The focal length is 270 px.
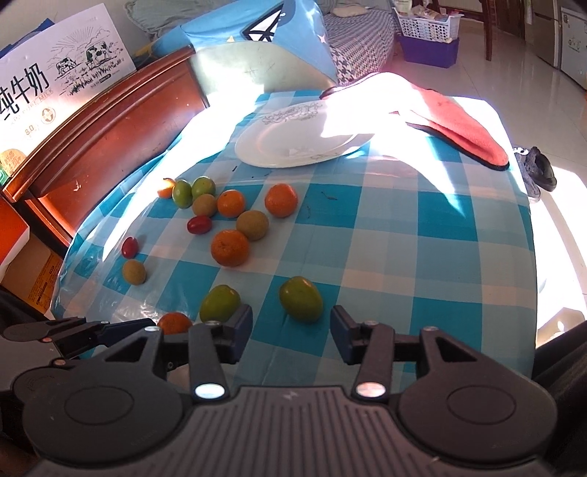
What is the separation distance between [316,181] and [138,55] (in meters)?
0.67

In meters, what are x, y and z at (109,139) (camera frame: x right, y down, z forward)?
(-0.317, -0.188, 0.379)

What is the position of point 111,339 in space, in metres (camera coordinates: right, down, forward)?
(-0.135, 0.071, 0.167)

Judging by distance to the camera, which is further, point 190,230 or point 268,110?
point 268,110

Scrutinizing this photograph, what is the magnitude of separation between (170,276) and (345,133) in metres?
0.28

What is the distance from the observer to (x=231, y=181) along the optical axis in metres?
0.33

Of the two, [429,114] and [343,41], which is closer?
[429,114]

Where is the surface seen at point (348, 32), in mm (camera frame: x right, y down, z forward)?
(213, -768, 742)

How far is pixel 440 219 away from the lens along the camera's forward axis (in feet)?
0.71

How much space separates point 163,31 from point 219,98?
377mm

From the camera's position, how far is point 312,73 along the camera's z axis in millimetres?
466

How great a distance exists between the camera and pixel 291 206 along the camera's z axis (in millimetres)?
253

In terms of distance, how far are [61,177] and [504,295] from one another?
1.850 ft

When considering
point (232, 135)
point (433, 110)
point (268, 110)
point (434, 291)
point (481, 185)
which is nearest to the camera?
point (434, 291)

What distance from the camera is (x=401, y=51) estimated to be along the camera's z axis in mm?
1473

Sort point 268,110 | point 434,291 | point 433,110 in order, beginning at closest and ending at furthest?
1. point 434,291
2. point 433,110
3. point 268,110

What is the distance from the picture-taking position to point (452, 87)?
3.536 ft

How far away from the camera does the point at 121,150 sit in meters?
0.41

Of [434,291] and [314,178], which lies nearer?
[434,291]

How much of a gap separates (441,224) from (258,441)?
230 mm

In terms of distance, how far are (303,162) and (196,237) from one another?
144mm

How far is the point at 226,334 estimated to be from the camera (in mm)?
97

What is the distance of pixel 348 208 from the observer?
0.25 m
